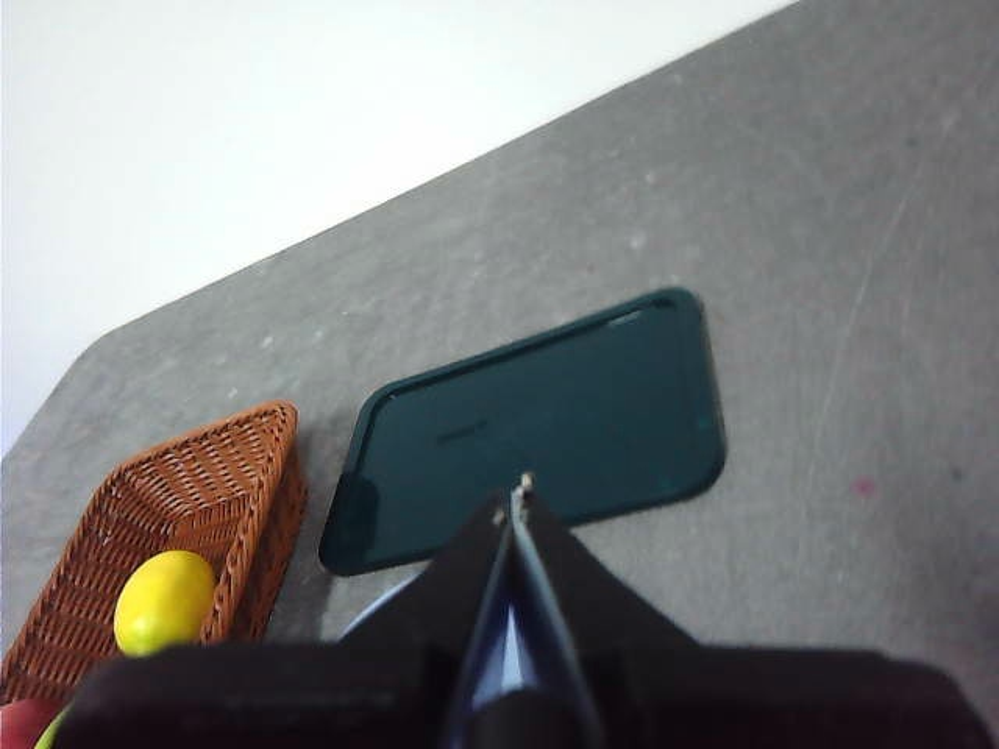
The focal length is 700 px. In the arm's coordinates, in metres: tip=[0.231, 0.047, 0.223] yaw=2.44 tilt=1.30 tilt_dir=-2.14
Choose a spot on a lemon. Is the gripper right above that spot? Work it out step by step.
Lemon: pixel (164, 601)
Going straight down, the gripper lands: below the picture
Gap right in the picture ≈ -0.301 m
Gap up in the picture ≈ 0.167 m
Picture right, in the arm's axes = (cos(yaw), sin(yaw)) = (cos(2.44), sin(2.44)) = (-0.764, 0.645)
Picture up, in the arm's axes = (-sin(yaw), cos(yaw)) = (-0.645, -0.764)
Move = gap right × picture right + gap up × picture up = -0.301 × (-0.764, 0.645) + 0.167 × (-0.645, -0.764) = (0.122, -0.322) m
Goal = tip + move = (0.231, 0.047) + (0.122, -0.322) = (0.353, -0.275) m
Length of the move = √(0.122² + (-0.322)²) = 0.344 m
Lined up (within 0.02 m)? 0.344 ≥ 0.02, so no
